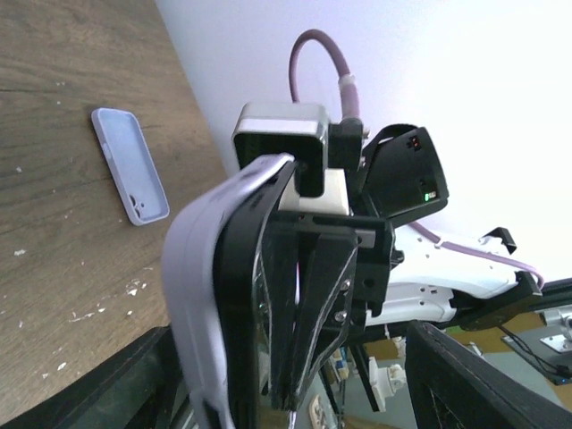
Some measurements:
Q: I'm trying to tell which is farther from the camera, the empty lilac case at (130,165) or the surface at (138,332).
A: Of the two, the empty lilac case at (130,165) and the surface at (138,332), the farther is the empty lilac case at (130,165).
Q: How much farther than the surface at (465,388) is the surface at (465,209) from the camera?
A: Subtracting the depth of the surface at (465,388) from that of the surface at (465,209) gives 0.662 metres.
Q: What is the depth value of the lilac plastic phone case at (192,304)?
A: The range from the camera to the lilac plastic phone case at (192,304) is 0.069 metres.
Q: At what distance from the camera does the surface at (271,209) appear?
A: In camera coordinates, the surface at (271,209) has a depth of 0.084 metres.
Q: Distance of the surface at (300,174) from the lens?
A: From the lens, the surface at (300,174) is about 0.172 metres away.
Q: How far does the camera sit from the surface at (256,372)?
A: From the lens, the surface at (256,372) is about 0.079 metres away.
